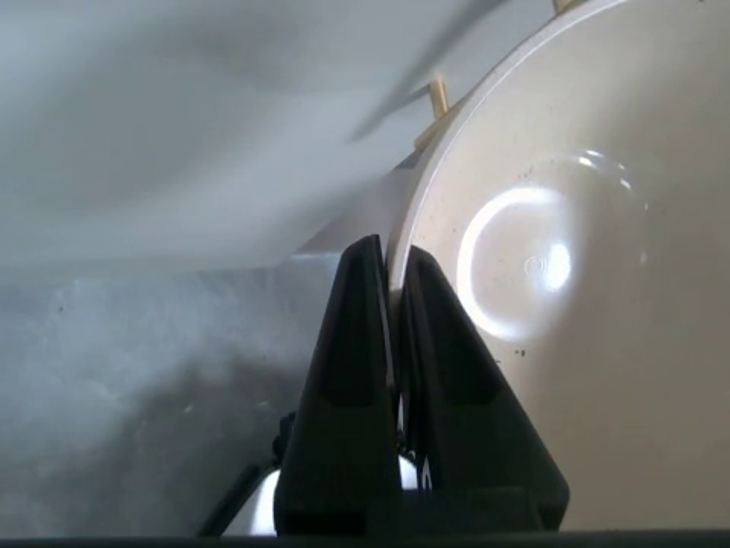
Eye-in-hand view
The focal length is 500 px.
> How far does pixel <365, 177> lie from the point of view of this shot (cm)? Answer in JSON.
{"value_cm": 38.1}
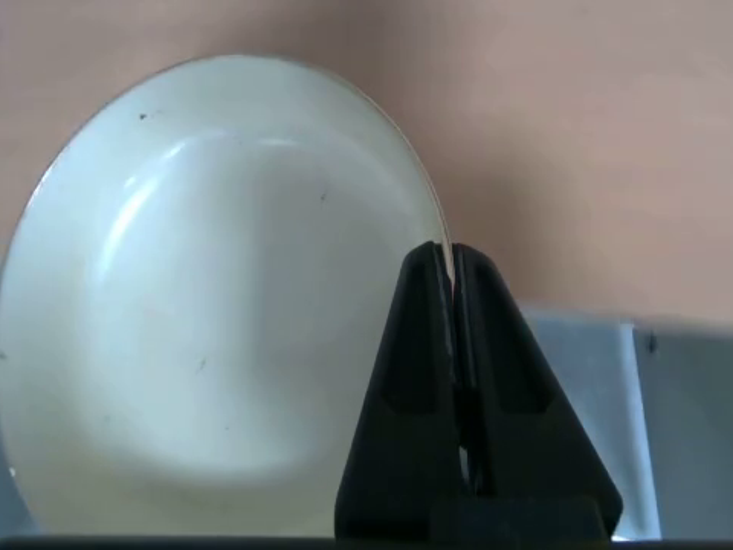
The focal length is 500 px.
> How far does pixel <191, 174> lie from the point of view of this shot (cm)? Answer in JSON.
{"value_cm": 17.9}
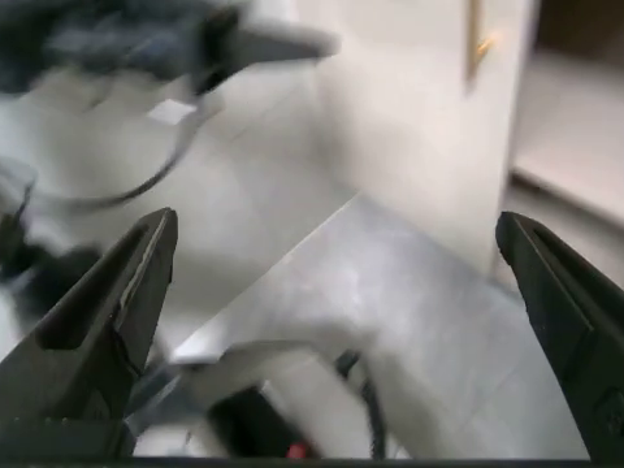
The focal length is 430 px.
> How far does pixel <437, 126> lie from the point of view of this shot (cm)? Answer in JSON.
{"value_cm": 53.9}
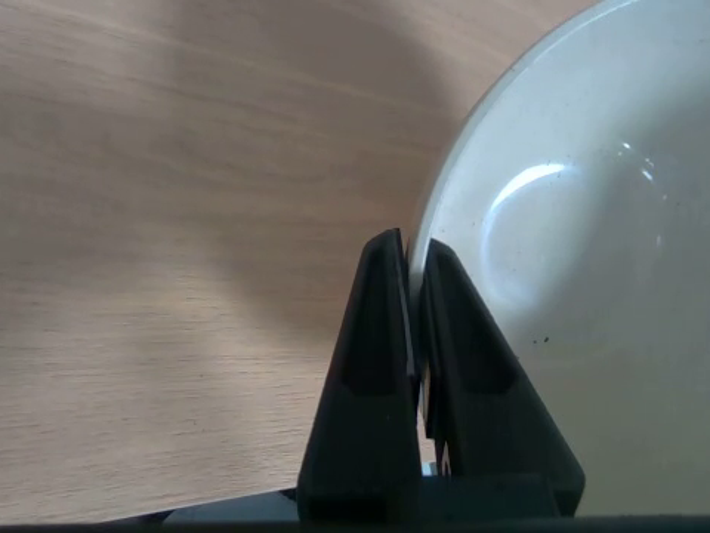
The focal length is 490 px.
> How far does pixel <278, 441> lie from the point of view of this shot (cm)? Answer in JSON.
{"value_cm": 15.1}
